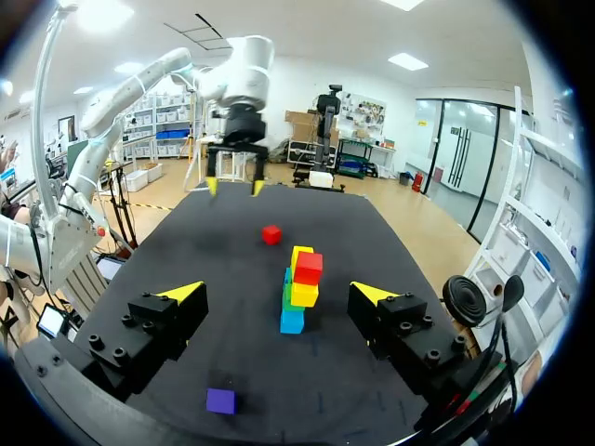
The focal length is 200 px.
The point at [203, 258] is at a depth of 0.4 metres.
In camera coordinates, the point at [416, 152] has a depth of 3.8 metres.
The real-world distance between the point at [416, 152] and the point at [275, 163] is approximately 3.5 metres.
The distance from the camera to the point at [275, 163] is 4.1 metres.
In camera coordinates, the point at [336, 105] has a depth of 2.2 metres.
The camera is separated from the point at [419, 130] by 3.6 metres.
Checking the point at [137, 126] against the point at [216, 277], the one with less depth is the point at [216, 277].
